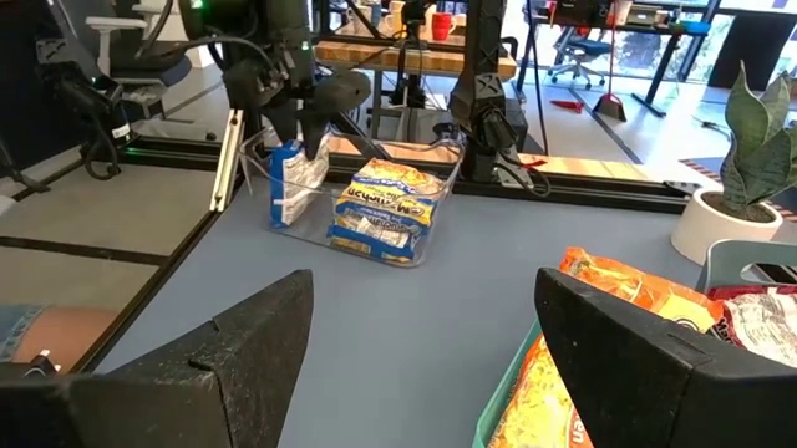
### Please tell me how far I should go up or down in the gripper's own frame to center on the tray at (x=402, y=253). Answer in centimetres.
down 14.4 cm

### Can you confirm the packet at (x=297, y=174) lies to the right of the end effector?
nope

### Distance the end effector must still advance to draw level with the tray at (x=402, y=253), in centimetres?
33.4 cm

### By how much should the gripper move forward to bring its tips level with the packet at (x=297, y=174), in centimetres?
40.3 cm

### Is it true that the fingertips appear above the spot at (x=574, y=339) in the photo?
yep

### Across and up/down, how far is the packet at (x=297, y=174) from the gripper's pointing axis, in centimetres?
left 13.4 cm / down 6.8 cm

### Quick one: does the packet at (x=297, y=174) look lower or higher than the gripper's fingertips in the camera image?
higher

